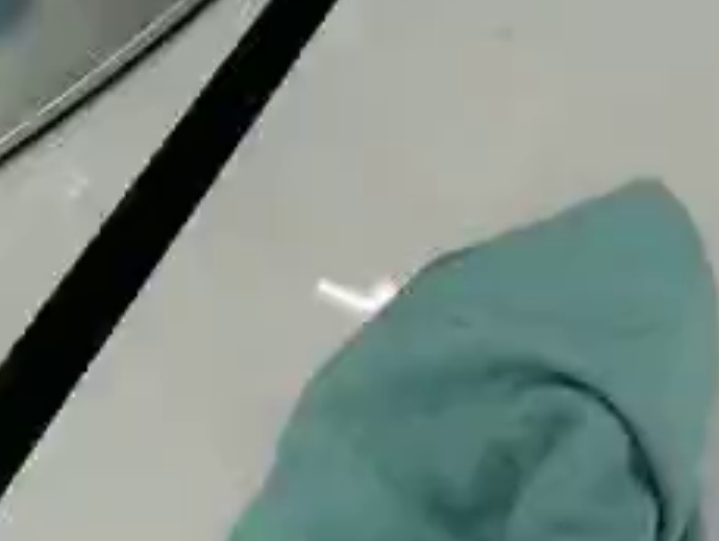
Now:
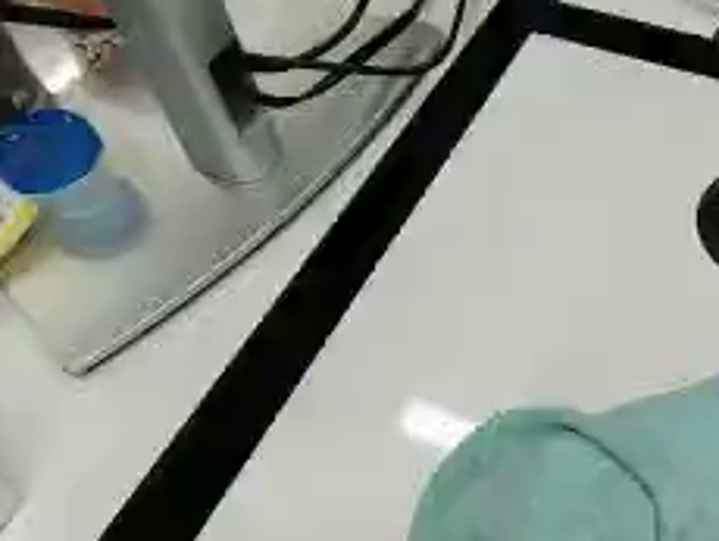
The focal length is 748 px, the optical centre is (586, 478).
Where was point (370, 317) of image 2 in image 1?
[304, 103]
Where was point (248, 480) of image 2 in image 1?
[142, 316]
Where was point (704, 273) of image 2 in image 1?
out of view
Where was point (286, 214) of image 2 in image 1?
out of view
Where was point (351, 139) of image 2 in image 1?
out of view
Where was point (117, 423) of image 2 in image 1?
out of view
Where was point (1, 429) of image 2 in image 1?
out of view
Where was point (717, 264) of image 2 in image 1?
out of view
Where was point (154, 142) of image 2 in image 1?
out of view
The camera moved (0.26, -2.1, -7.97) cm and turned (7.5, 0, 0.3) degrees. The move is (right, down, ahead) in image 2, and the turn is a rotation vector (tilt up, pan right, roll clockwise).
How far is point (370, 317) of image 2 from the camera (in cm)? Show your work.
In image 1: (304, 103)
Lens distortion: small
With the camera's turn undone = (304, 103) rotated by (-7.5, 0, -0.3) degrees = (318, 220)
Parallax in y = 220 − 317 = -97 px
Pixels from centre = 220 − 478 = -258 px
Depth = (focal length × move down − pixels from centre × move ahead) ÷ parallax = (748 × (-2.1) − (-258) × (-7.97)) ÷ (-97) = (-1570.8 − 2056.26) ÷ (-97) = -3627.06 ÷ (-97) = 37.4 cm
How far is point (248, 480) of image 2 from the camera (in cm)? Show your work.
In image 1: (142, 316)
Lens distortion: small
With the camera's turn undone = (142, 316) rotated by (-7.5, 0, -0.3) degrees = (150, 419)
Parallax in x = 150 − 248 = -98 px
Pixels from centre = 150 − 586 = -436 px
Depth = (focal length × move right − pixels from centre × move ahead) ÷ parallax = (748 × 0.26 − (-436) × (-7.97)) ÷ (-98) = (194.48 − 3474.92) ÷ (-98) = -3280.44 ÷ (-98) = 33.5 cm
